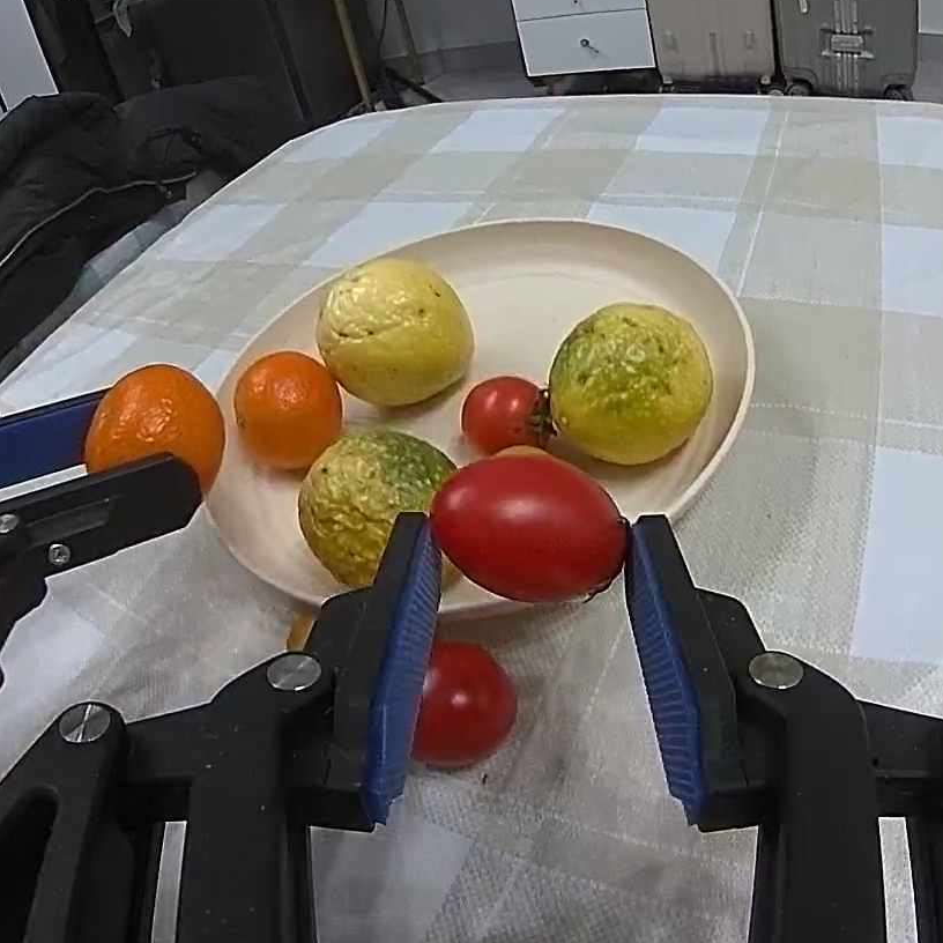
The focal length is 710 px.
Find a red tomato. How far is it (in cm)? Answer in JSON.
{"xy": [529, 527], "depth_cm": 10.6}
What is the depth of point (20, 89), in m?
2.061
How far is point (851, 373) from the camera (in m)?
0.207
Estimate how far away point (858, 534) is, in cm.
16.3
